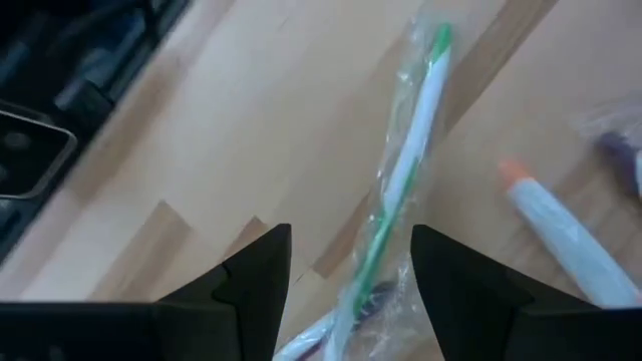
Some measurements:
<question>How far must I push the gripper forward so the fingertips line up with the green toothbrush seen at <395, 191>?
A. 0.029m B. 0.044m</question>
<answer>A.</answer>
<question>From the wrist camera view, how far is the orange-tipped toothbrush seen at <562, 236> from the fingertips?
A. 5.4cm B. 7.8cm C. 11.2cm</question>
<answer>B.</answer>
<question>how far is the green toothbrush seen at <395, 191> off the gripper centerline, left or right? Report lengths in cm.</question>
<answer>Right: 2.0cm</answer>
